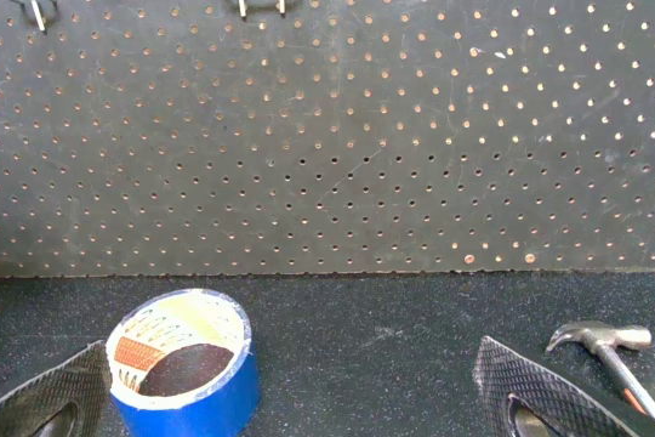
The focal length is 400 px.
Along the gripper's axis, how far is the hammer at (602, 345) ahead of the jaws?
1) 0.12 metres
2) 0.07 metres
1) 0.12 metres

Report the distance the blue tape roll at (186, 361) lies ahead of the fingertips along the gripper's heading.
1) 0.13 metres
2) 0.06 metres
1) 0.13 metres

how much to nudge the hand left or right for the blue tape roll at (186, 361)
1) 0.08 metres to the right
2) 0.08 metres to the left
2) 0.08 metres to the left

vertical offset, wrist-cam image, gripper line to the blue tape roll at (186, 361)
1) 0.15 metres up
2) 0.15 metres down
2) 0.15 metres down

How big is the sideways gap from the hand to the hammer at (602, 345), and which way?
1) 0.20 metres to the left
2) 0.20 metres to the right
2) 0.20 metres to the right

